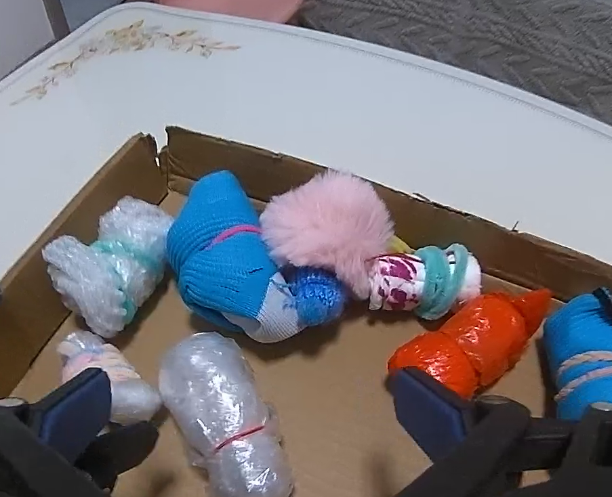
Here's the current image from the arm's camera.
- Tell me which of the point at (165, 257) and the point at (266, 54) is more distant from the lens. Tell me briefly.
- The point at (266, 54) is deeper.
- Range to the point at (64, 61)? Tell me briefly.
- Somewhere near 45.9 centimeters.
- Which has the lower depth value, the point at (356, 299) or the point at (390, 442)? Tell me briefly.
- The point at (390, 442) is closer.
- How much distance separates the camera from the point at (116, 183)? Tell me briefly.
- I'd estimate 27.3 centimeters.
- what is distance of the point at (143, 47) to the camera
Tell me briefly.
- Its depth is about 46.4 centimeters.
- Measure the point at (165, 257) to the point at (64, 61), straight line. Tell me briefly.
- approx 33.5 centimeters
